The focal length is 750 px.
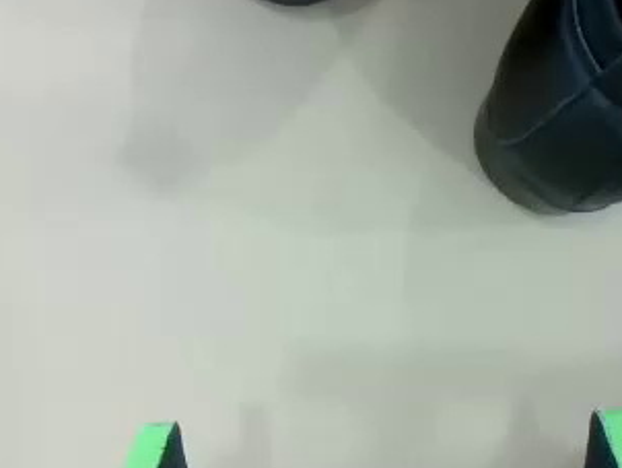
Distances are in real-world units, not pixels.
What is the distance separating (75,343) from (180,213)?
0.060 m

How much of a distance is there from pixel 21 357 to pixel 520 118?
19.0 cm

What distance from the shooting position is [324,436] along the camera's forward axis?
0.258 meters

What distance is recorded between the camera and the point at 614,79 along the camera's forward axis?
188 mm

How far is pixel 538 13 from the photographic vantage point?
22.1cm

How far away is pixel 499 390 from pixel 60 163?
0.180 meters

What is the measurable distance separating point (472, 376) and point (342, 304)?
0.178 feet

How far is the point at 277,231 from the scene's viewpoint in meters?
0.267

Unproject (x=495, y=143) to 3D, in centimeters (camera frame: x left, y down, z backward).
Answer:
(-6.2, -3.1, -24.7)

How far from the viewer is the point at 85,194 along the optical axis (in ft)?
0.867

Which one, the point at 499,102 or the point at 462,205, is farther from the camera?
the point at 462,205

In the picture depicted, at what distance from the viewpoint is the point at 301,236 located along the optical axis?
0.877ft

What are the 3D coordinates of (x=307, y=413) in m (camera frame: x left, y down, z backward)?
(0.002, 0.063, -0.259)

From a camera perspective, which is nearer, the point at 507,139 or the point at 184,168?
the point at 507,139

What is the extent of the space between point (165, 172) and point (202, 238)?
0.028 metres

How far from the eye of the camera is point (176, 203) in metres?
0.266

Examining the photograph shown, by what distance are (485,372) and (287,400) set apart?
72 millimetres

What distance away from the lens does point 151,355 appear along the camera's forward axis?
0.847ft

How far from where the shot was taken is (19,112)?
266 mm

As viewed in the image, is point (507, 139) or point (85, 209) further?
point (85, 209)

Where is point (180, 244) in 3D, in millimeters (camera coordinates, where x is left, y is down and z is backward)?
(47, 4, -264)
